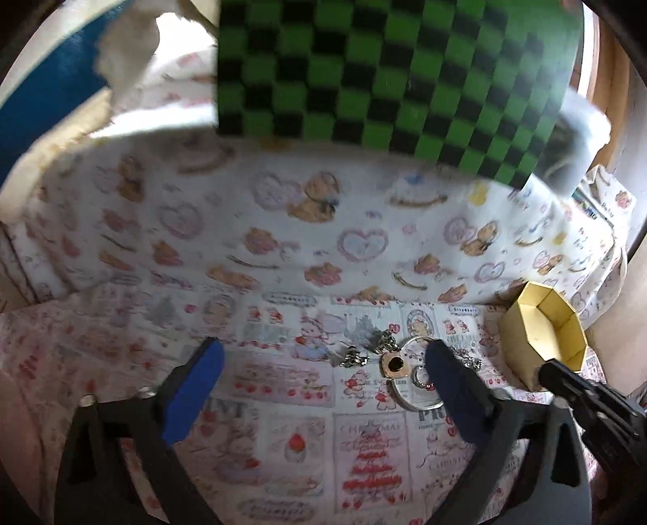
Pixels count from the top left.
1. What is the depth value of pixel column 437, row 422?
A: 1.6 inches
B: 3.0 inches
C: 5.6 inches
D: 0.9 inches
C
2. What is the depth value of pixel column 269, row 446?
A: 1.8 inches
B: 7.8 inches
C: 3.0 inches
D: 4.8 inches
D
3. What is the depth value of pixel column 325, row 351?
A: 4.9 inches
B: 6.9 inches
B
4. What is the depth value of pixel column 425, row 82?
A: 2.9 inches
B: 4.3 inches
A
5. What is the depth value of pixel column 357, row 356?
A: 3.7 inches
B: 1.0 inches
C: 7.0 inches
D: 1.9 inches
C
6. What is the depth value of pixel column 138, row 274?
A: 14.2 inches
B: 27.3 inches
C: 3.9 inches
D: 7.4 inches
D
